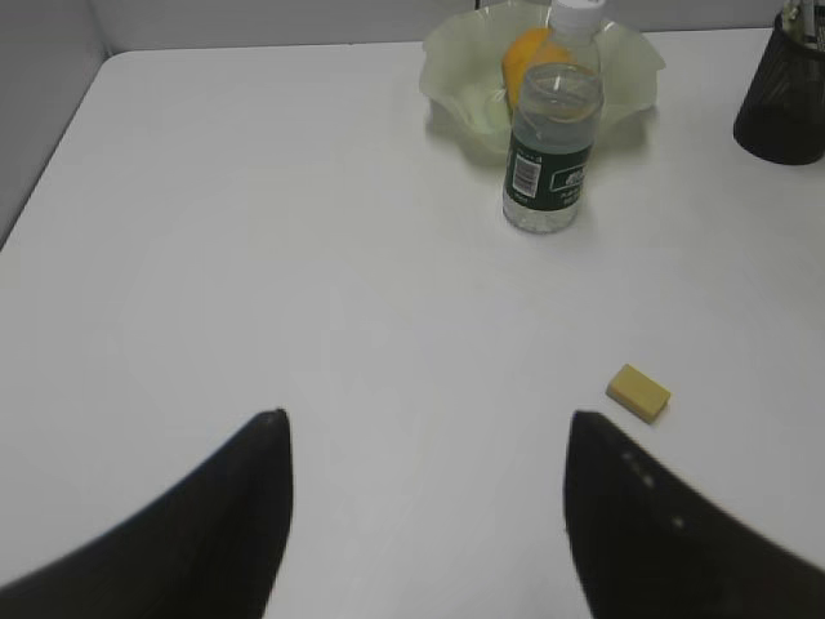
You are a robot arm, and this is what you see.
The physical width of the eraser seen at (632, 387) comes out to 2.2 cm.
The camera's distance to the bottle seen at (557, 115) comes out to 41.2 cm.
From where the picture was taken, the eraser seen at (632, 387) is about 38.1 cm away.
